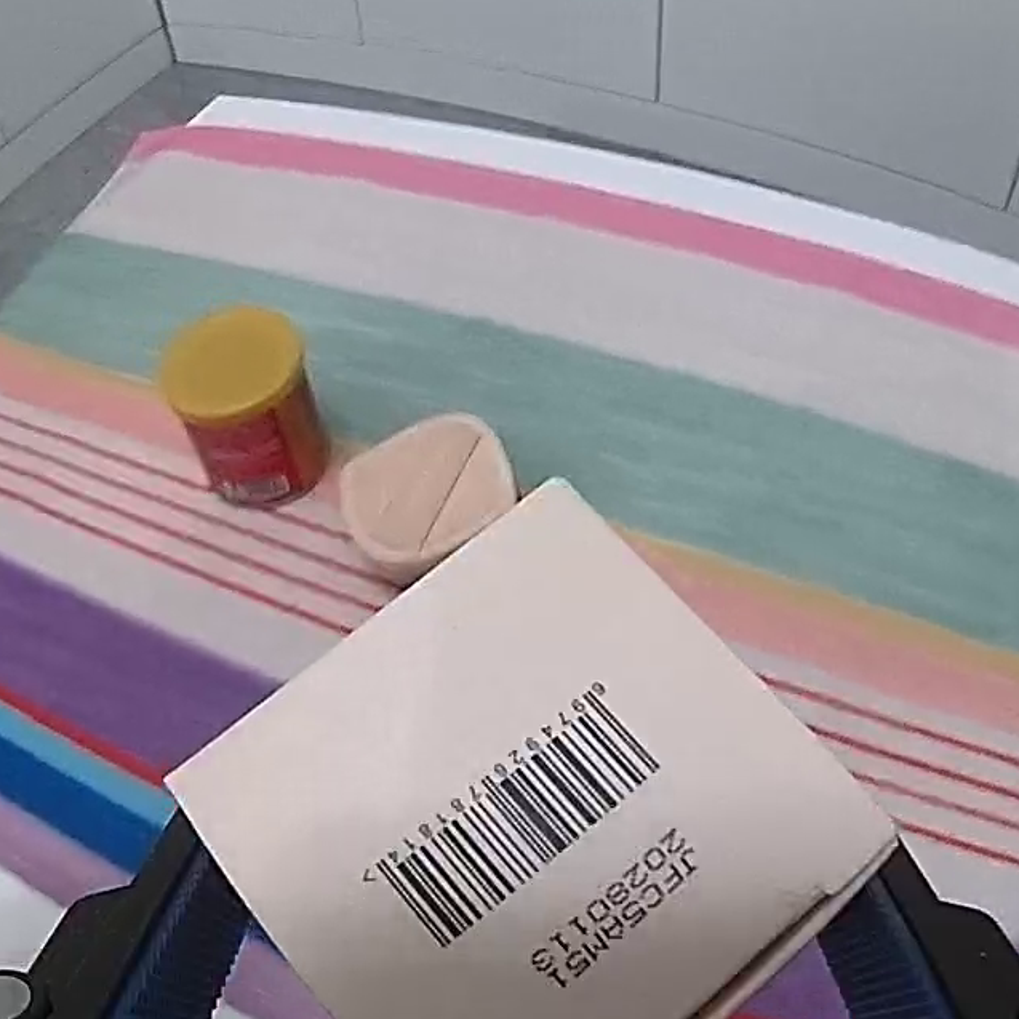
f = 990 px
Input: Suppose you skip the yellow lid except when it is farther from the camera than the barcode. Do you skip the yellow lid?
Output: no
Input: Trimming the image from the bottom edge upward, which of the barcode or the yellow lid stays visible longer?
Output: the yellow lid
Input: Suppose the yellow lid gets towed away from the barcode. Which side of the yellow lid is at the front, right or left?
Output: left
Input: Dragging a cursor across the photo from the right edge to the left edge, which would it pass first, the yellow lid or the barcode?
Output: the barcode
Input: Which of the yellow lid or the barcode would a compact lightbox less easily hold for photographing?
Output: the yellow lid
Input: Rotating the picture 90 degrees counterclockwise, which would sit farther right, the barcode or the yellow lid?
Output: the barcode
